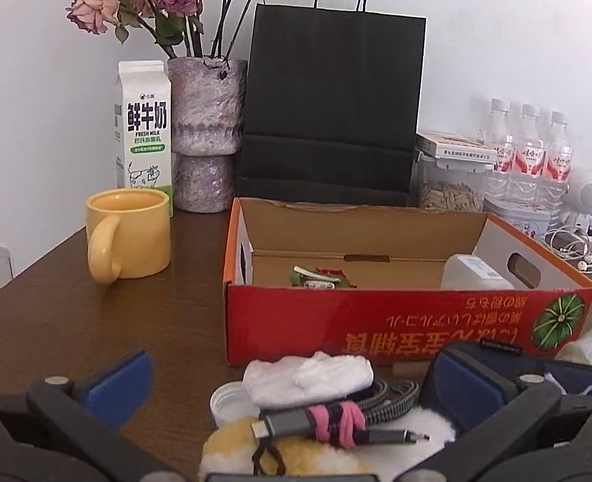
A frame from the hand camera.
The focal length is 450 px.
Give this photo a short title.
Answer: Red box on a cluttered table
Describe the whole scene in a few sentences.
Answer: A dark brown table holds an open red cardboard box, with a yellow mug and a carton of fresh milk to its left. Behind the box are a black paper bag, a vase of flowers, and some clear bottles with red and white labels. In front of it, between the gripper's fingers, are a white cloth, a bundled cable with a pink tie, and something fluffy in yellow and white.
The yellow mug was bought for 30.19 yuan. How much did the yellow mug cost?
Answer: 30.19 yuan
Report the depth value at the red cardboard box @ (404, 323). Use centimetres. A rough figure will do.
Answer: about 33 cm
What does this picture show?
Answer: It shows a cluttered dark table with an open red box, a yellow mug, a milk carton and various small items, seen from just behind a gripper.
